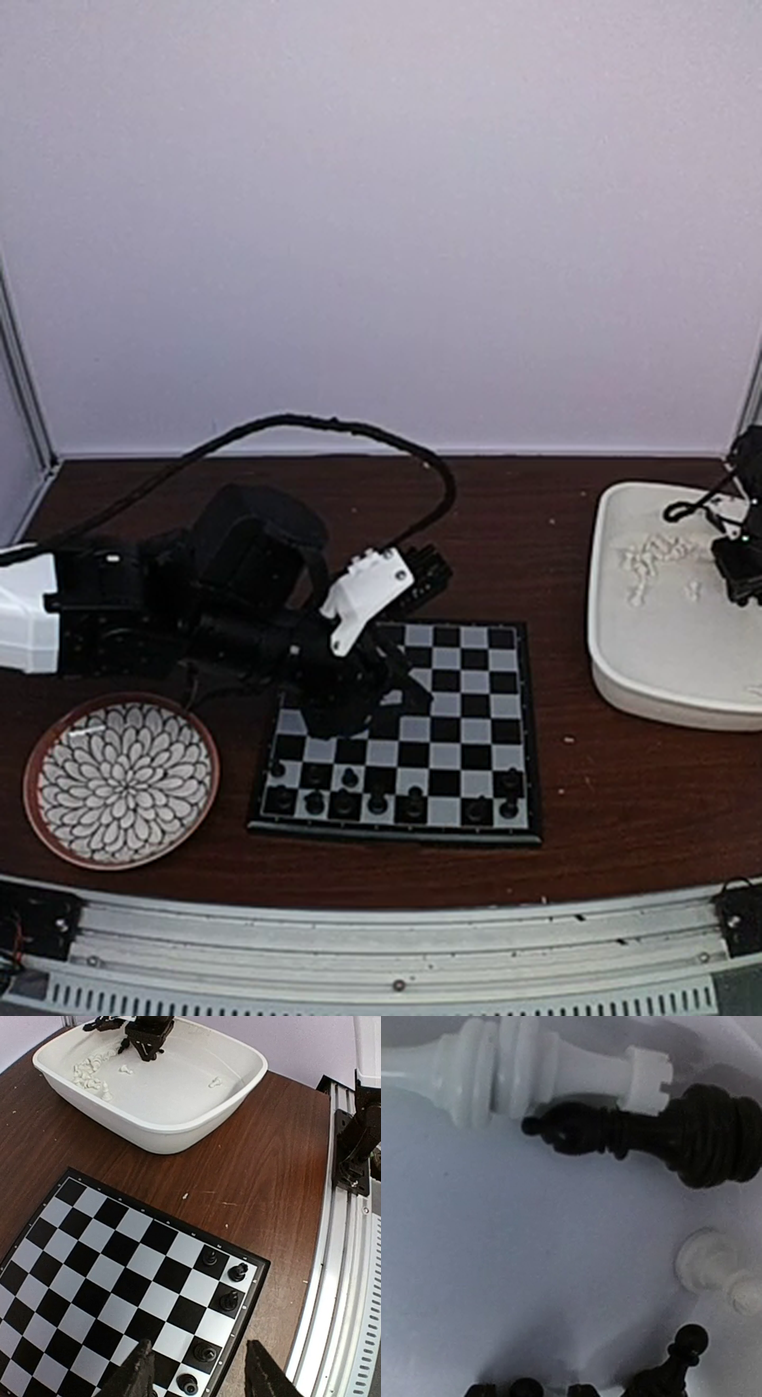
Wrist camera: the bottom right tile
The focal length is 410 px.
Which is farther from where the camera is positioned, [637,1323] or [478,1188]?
[637,1323]

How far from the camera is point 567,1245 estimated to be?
85mm

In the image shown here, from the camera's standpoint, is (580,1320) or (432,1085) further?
(580,1320)

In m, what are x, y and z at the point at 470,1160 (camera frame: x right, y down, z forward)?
(-0.019, -0.008, 0.074)

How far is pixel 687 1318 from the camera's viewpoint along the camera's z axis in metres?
0.100

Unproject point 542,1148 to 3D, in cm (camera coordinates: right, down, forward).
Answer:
(-0.5, -1.1, 7.7)

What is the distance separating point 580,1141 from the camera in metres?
0.071

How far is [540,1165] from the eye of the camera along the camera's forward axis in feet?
0.255

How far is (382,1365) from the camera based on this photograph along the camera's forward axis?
0.082 m

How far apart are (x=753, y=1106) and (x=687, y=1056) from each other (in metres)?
0.016

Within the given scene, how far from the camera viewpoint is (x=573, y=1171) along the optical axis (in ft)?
0.262

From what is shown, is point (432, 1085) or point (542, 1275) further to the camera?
point (542, 1275)

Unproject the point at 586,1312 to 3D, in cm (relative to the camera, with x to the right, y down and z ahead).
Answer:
(0.4, 2.4, 9.1)

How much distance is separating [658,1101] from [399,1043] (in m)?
0.044

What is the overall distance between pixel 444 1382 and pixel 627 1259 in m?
0.051

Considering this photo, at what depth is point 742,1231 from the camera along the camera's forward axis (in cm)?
9.1

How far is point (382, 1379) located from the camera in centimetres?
8.3

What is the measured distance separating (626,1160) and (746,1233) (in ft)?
0.115

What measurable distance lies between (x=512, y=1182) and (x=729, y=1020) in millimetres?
51

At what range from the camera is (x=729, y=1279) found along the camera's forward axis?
0.081m

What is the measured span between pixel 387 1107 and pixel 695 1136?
0.178 ft
